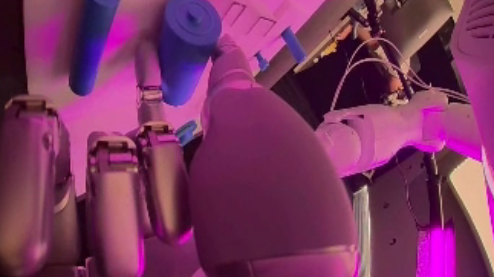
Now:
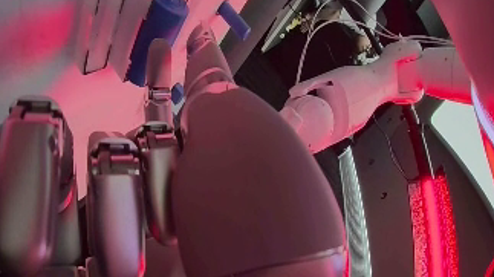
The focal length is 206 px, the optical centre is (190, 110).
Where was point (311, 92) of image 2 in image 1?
[343, 121]
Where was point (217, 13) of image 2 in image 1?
[281, 37]
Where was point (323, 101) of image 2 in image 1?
[353, 131]
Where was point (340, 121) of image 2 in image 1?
[366, 153]
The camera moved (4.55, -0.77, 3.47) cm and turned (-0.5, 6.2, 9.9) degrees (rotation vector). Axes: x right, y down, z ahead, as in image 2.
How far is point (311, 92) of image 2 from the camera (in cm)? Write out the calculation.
Match in image 1: (343, 121)
Lens distortion: too large to triangulate
Depth by eye: about 35.3 cm
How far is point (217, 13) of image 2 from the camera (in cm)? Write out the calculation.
Match in image 1: (281, 37)
Lens distortion: too large to triangulate
Depth by eye: about 23.2 cm
